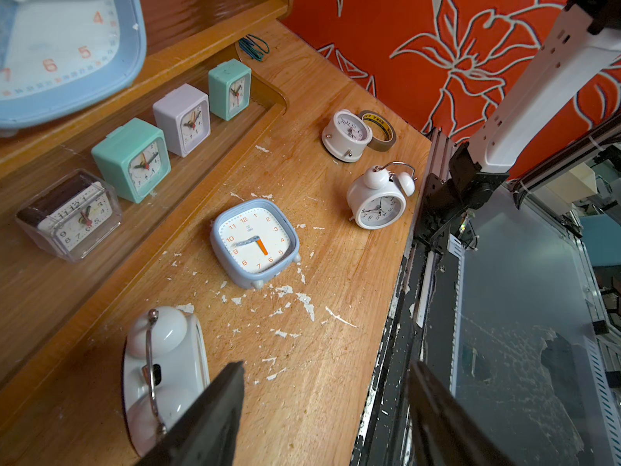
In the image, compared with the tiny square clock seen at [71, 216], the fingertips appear lower.
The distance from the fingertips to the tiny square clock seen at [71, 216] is 10 inches.
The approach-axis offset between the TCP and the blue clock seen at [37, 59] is 4 inches.
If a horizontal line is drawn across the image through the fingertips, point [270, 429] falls below it.
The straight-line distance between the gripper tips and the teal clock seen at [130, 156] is 10 inches.
